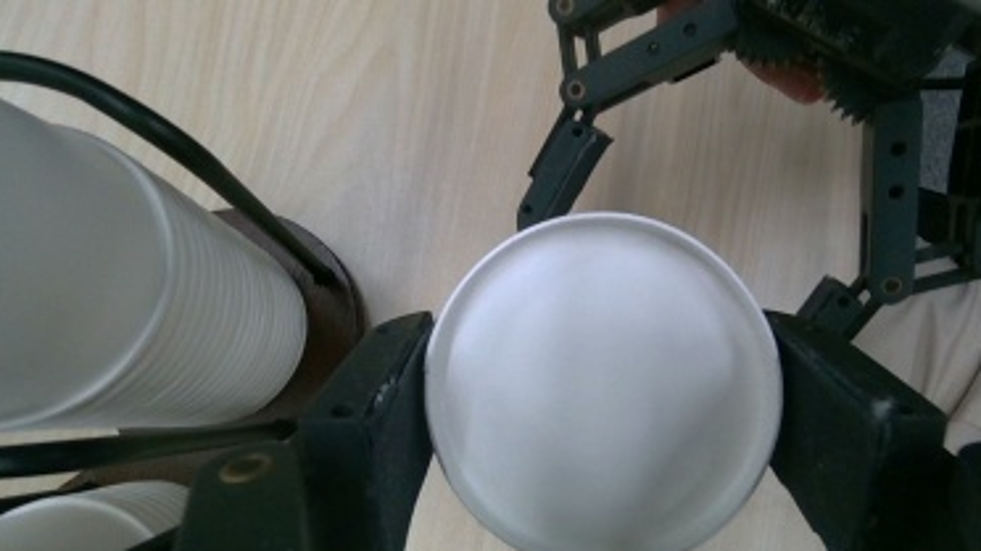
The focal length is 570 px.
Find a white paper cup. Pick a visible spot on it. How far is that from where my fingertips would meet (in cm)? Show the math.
Where the fingertips would meet: at (590, 354), depth ≈ 11.4 cm
White paper cup: at (605, 370), depth ≈ 8.7 cm
Ahead = object depth - fingertip depth = 8.7 - 11.4 = -2.7 cm
Right of the fingertips ≈ 0.0 cm
Down from the fingertips ≈ 0.1 cm
Straight-line distance = sqrt(ahead^2 + right^2 + down^2) = sqrt((-2.7)^2 + 0.0^2 + 0.1^2) = 2.7 cm
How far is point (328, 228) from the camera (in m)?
0.255
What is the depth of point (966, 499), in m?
0.062
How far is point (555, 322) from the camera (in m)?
0.087
